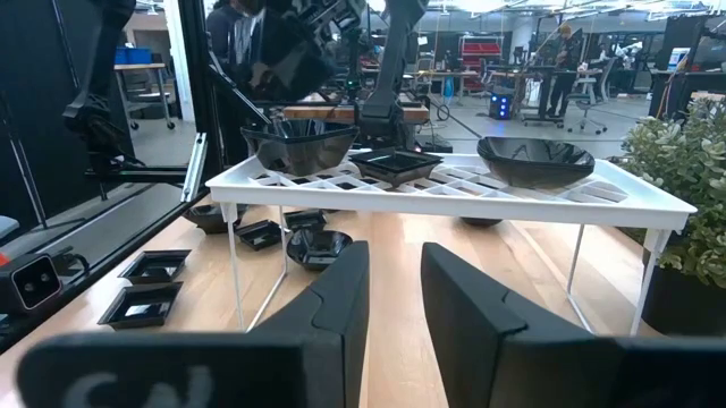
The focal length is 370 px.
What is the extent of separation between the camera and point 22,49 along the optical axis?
2.011 meters

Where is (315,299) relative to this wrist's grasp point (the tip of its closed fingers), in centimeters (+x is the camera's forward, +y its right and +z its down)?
(-4.0, -1.9, -0.1)

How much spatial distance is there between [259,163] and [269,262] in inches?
6.48

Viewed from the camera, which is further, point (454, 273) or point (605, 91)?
point (605, 91)

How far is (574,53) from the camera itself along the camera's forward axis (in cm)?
380.1

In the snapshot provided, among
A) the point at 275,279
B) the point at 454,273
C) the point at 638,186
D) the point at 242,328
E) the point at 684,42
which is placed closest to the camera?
the point at 454,273

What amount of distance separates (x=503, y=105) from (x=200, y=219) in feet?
13.318

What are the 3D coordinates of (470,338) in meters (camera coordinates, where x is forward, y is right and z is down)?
(0.070, 0.020, 0.025)

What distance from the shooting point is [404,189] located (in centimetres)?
29.6

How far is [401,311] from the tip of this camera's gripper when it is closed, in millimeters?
286

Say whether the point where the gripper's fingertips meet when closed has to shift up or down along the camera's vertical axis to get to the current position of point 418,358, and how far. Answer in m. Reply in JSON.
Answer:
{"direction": "down", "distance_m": 0.115}

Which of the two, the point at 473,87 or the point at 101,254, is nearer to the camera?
the point at 101,254

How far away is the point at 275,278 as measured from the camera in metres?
0.437

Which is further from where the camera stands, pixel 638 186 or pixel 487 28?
pixel 487 28

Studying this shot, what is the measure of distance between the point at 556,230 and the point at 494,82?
12.588 feet

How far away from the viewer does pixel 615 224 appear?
0.815ft

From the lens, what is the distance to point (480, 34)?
384.6 centimetres

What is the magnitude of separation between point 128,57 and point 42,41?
1.529 m

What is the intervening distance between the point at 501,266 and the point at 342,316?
1.433 feet

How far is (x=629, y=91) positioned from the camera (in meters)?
3.836

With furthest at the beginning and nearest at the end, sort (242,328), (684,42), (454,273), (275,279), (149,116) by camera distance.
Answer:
(149,116) > (684,42) > (275,279) > (242,328) > (454,273)

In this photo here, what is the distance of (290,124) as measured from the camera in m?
0.390

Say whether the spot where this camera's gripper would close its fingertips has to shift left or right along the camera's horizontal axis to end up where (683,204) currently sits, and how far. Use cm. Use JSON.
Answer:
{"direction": "right", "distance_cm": 20.5}

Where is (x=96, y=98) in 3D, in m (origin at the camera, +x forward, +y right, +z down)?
(0.711, -0.518, -0.209)

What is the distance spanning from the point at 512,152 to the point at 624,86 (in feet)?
14.892

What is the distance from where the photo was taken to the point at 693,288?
0.316 meters

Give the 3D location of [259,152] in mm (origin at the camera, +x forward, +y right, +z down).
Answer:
(338, -95, -48)
